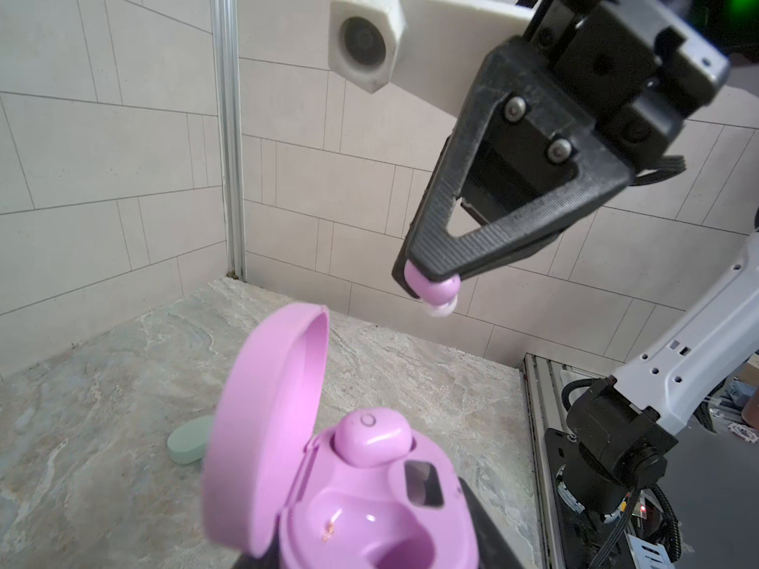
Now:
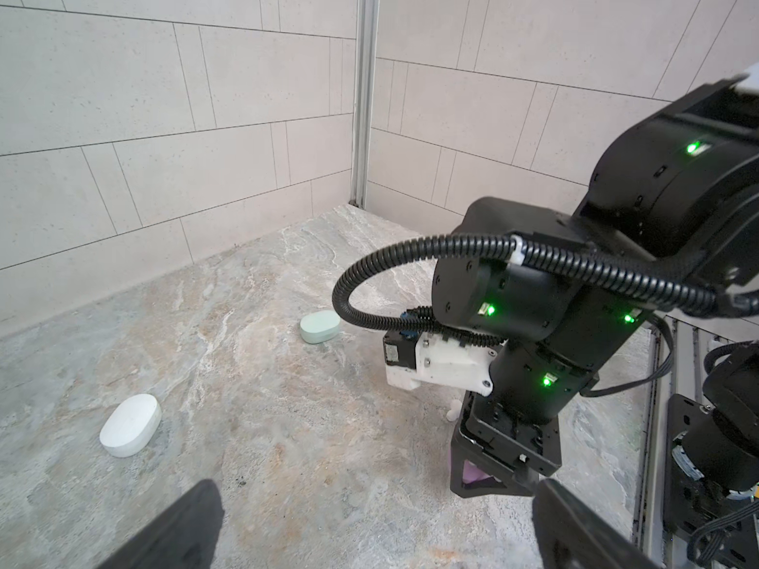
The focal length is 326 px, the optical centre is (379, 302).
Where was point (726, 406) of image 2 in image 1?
[583, 436]
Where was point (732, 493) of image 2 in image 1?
[606, 517]
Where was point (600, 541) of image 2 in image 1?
on the gripper
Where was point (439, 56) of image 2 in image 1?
[307, 137]
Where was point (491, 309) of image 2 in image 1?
moved
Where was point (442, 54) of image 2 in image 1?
[309, 135]
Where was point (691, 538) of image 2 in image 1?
out of view
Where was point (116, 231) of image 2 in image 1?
out of view
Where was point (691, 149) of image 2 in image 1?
moved
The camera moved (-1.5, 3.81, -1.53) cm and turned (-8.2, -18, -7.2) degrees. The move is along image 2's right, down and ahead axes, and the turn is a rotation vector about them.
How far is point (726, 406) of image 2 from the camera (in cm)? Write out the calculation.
In image 1: (583, 436)
Lens distortion: small, but non-square pixels can throw off triangulation
Estimated depth ≈ 31.9 cm
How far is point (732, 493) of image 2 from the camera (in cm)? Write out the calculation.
In image 1: (606, 517)
Lens distortion: small, but non-square pixels can throw off triangulation
Estimated depth ≈ 33.2 cm
